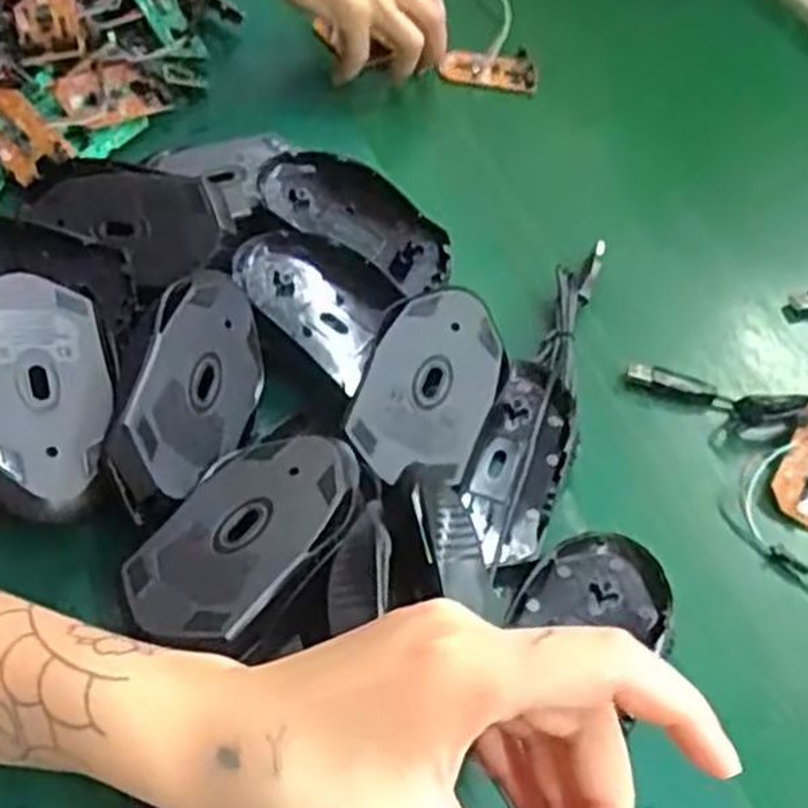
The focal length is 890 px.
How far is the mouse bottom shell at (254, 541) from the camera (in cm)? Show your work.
Edges: (147, 635), (342, 441)
True size ≈ 10.9 cm
Size in the image = sqrt((342 - 147)^2 + (635 - 441)^2) = 275 px
Depth = focal length * true size / size in the image = 890 * 10.9 / 275 = 35.3 cm
